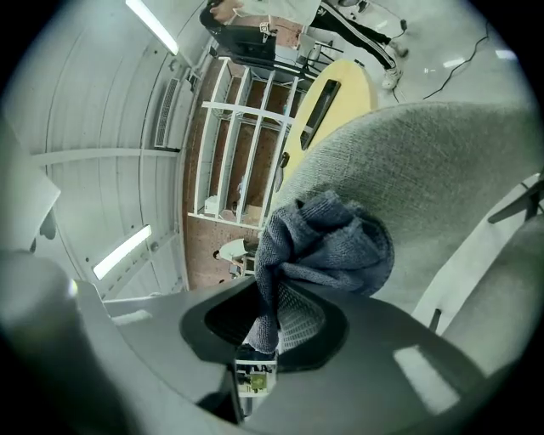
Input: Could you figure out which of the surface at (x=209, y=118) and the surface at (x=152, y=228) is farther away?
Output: The surface at (x=152, y=228).
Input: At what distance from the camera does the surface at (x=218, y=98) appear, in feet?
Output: Around 6 ft.
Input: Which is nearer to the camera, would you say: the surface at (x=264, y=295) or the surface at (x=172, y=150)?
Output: The surface at (x=264, y=295).
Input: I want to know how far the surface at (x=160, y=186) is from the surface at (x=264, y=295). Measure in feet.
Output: Around 10 ft.
